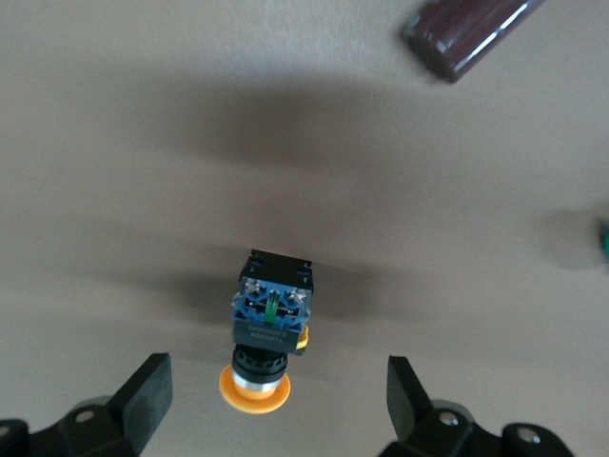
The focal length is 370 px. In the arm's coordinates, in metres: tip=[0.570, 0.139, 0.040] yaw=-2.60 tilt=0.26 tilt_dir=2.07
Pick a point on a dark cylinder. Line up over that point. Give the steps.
Dark cylinder: at (451, 33)
Spot straight below the gripper: (284, 338)
Error right in the image ~ 0.065 m
Error up in the image ~ 0.133 m
Image right, in the arm's axes = (cos(yaw), sin(yaw)) = (cos(-2.60), sin(-2.60)) = (-0.857, -0.516)
Image up, in the arm's axes = (-sin(yaw), cos(yaw)) = (0.516, -0.857)
Move = error right * image right + error up * image up = 0.065 * (-0.857, -0.516) + 0.133 * (0.516, -0.857) = (0.013, -0.148) m
Target = tip + move = (0.570, 0.139) + (0.013, -0.148) = (0.583, -0.009) m
Distance to move = sqrt(0.013**2 + (-0.148)**2) = 0.149 m
Lined up already (within 0.02 m)? 0.149 >= 0.02, so no
